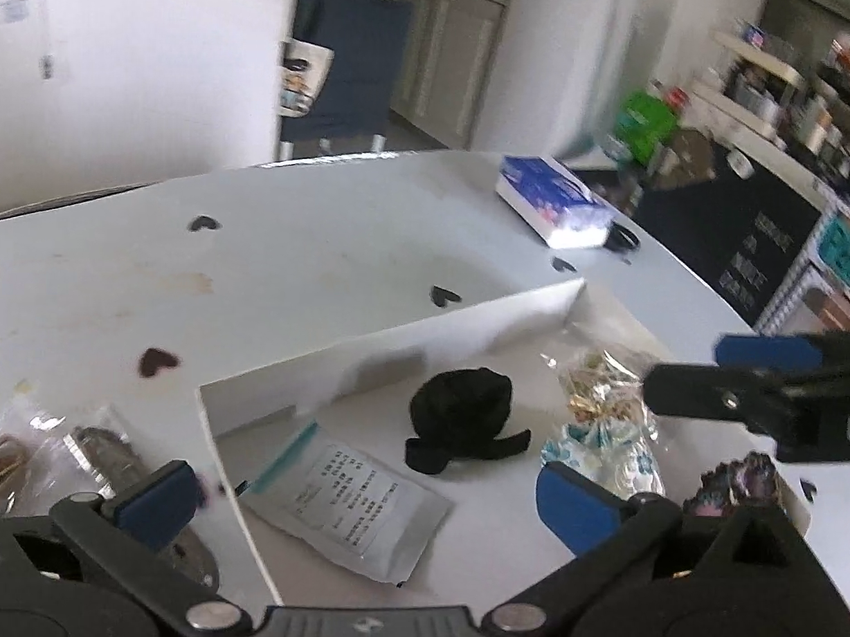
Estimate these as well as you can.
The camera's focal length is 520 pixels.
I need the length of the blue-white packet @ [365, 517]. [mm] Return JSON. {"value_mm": 96}
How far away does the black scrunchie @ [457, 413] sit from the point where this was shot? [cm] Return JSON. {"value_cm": 29.4}
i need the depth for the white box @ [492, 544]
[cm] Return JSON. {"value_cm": 27.0}
